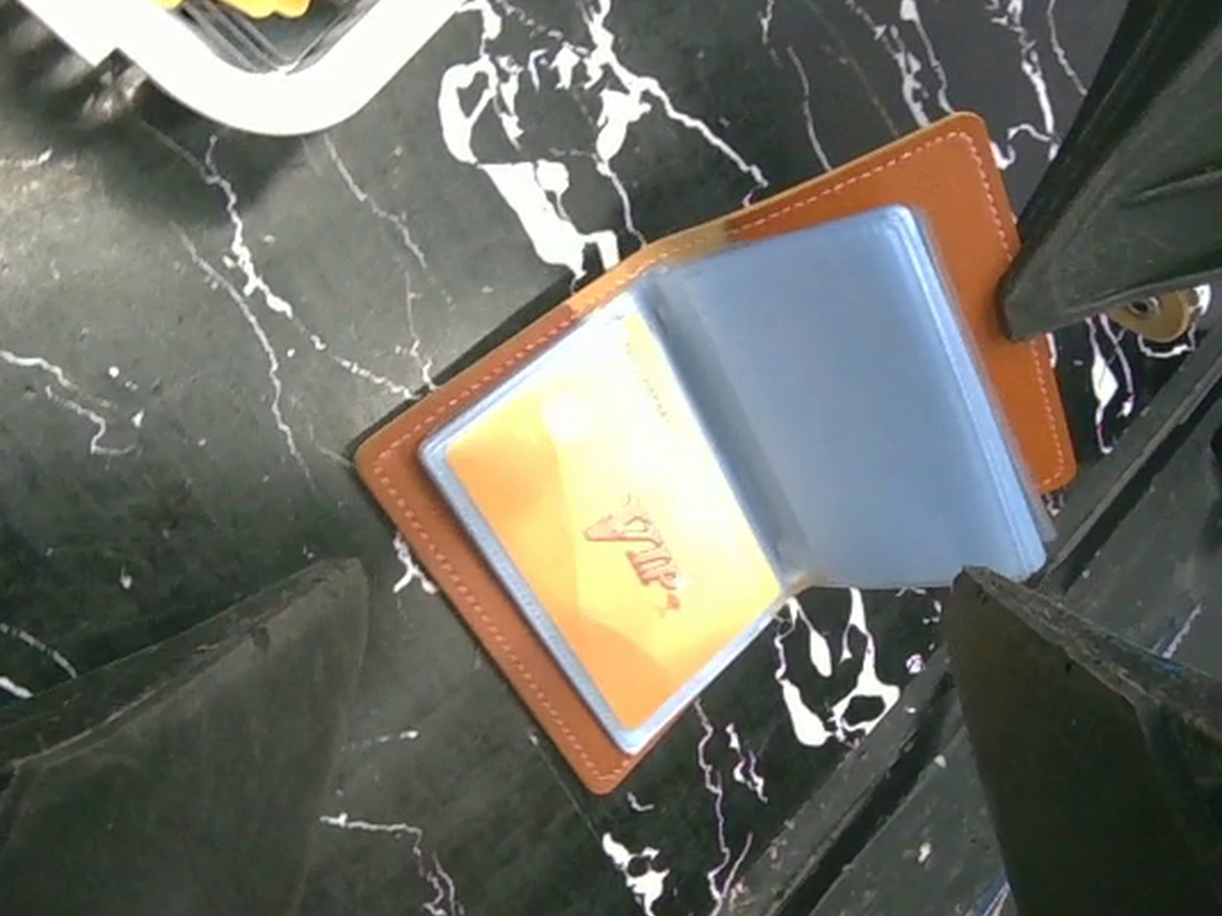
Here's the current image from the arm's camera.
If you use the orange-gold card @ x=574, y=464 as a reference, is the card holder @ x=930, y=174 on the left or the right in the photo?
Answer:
Right
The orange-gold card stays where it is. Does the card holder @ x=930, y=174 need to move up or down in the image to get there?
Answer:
Down
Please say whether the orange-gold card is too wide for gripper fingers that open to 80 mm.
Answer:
No
